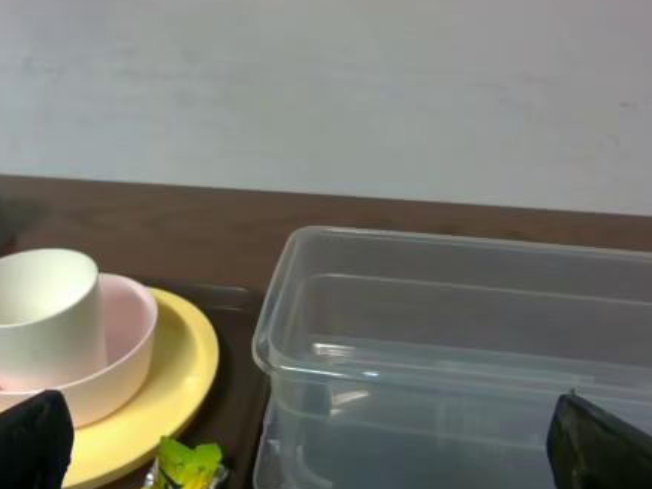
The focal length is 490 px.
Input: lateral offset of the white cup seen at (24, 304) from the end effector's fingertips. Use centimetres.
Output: Roughly 16.9 cm to the left.
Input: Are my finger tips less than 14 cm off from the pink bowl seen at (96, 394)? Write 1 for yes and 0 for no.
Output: 0
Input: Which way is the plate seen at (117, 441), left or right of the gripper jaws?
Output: Looks like left.
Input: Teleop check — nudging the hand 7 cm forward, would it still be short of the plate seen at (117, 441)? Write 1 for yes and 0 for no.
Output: 1
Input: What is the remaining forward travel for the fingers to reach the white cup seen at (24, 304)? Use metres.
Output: About 0.180 m, forward only.
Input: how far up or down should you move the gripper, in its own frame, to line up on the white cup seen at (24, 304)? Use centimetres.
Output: It's 7.5 cm down.
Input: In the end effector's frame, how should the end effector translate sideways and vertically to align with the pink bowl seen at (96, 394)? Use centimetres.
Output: It's 12.1 cm to the left and 11.6 cm down.
